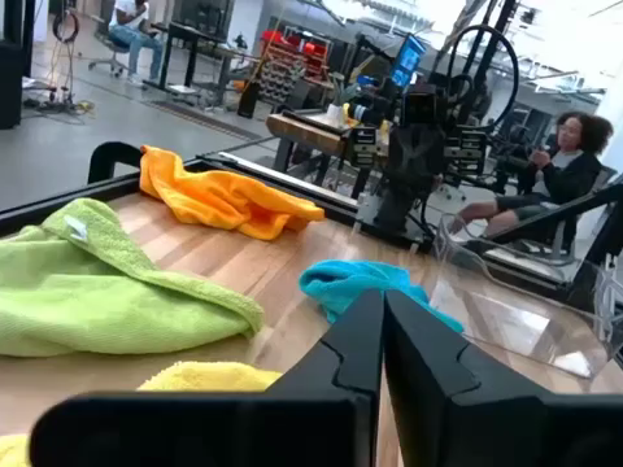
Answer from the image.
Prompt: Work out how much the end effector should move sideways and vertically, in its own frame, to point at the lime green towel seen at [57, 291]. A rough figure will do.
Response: Left: 0.24 m / down: 0.10 m.

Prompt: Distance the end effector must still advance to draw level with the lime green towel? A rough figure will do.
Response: 0.20 m.

